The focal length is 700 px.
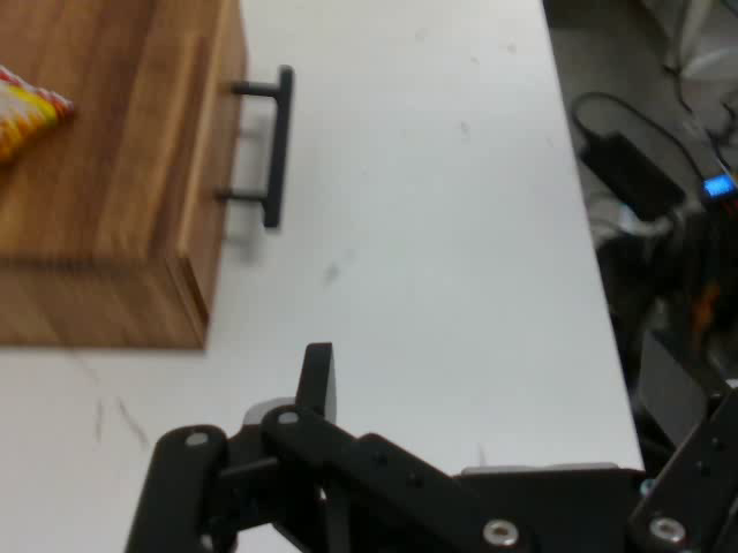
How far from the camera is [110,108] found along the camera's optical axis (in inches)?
18.61

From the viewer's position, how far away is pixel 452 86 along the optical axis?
0.673 metres

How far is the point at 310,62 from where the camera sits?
2.223 feet

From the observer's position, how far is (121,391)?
47.4 cm

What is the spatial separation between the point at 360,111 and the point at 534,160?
0.541 ft

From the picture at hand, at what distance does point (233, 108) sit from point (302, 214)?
4.24 inches

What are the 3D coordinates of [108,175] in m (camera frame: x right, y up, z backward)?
(-0.163, 0.063, -0.440)

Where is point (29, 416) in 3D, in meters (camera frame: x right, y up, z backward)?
(-0.222, -0.092, -0.460)

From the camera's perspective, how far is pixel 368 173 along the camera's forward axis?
60.3 cm

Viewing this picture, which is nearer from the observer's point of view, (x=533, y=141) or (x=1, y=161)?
(x=1, y=161)

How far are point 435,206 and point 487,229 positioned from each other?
0.048 metres

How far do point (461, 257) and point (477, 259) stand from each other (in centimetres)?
1.3

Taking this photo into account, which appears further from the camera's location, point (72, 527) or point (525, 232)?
point (525, 232)

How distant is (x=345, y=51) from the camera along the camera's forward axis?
2.268ft

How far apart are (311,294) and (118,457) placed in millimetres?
175

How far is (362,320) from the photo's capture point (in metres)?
0.520

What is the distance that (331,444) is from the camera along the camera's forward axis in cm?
12.3

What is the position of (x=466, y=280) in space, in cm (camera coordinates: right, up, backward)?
(7.6, -0.4, -54.8)

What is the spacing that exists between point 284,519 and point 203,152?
0.369 m

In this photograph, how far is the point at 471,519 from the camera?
9.9 centimetres
